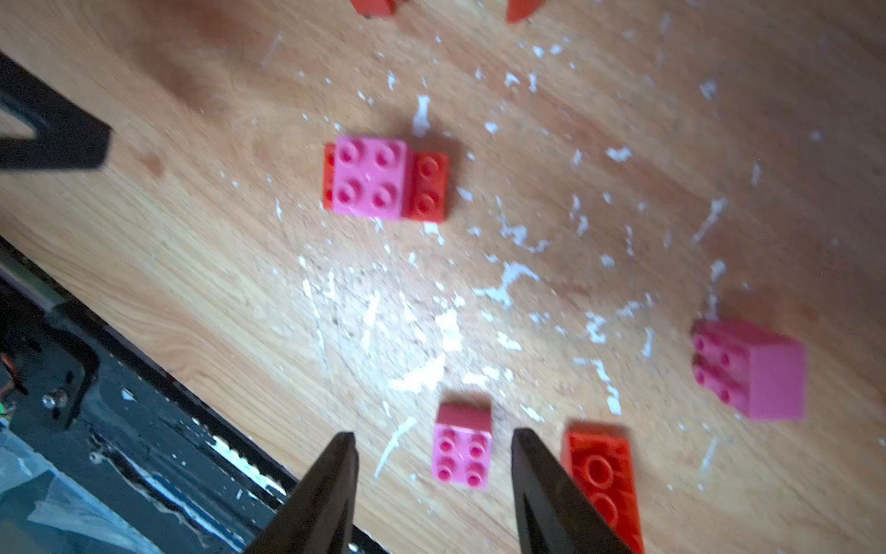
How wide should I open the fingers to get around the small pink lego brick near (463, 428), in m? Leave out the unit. 0.031
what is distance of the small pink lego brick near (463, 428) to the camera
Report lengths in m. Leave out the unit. 0.171
